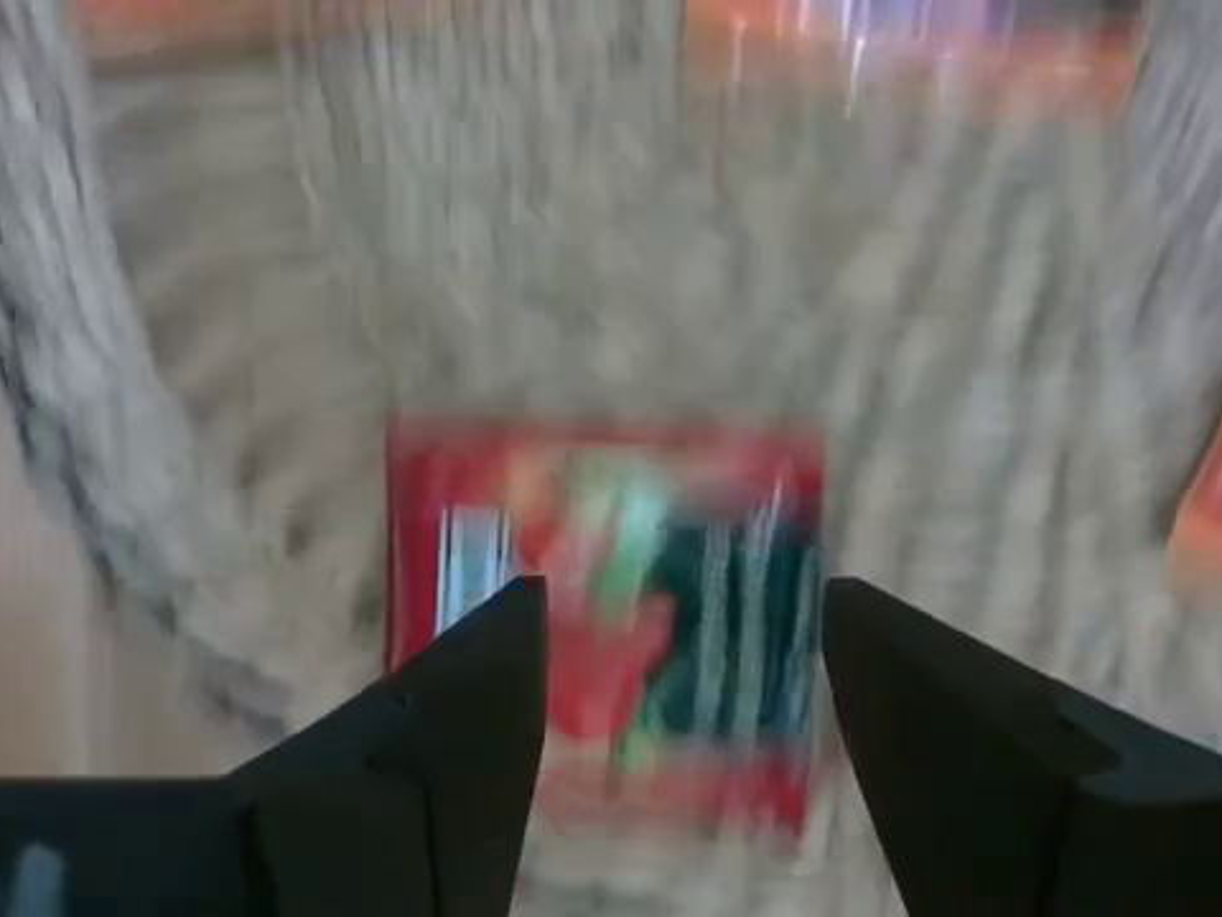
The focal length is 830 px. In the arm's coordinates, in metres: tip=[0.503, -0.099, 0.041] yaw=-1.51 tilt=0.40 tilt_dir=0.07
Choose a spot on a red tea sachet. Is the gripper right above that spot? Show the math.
Red tea sachet: at (607, 612)
Where the gripper would land: (678, 583)
Offset right in the picture: about -0.011 m
Offset up in the picture: about -0.005 m
Picture right, in the arm's axes = (cos(yaw), sin(yaw)) = (cos(-1.51), sin(-1.51)) = (0.061, -0.998)
Picture up, in the arm's axes = (-sin(yaw), cos(yaw)) = (0.998, 0.061)
Move = offset right * picture right + offset up * picture up = -0.011 * (0.061, -0.998) + (-0.005) * (0.998, 0.061) = (-0.006, 0.011) m
New position = tip + move = (0.503, -0.099) + (-0.006, 0.011) = (0.497, -0.088) m
Length of the move = sqrt((-0.006)^2 + 0.011^2) = 0.013 m
Lined up (within 0.02 m)? 0.013 < 0.02, so yes
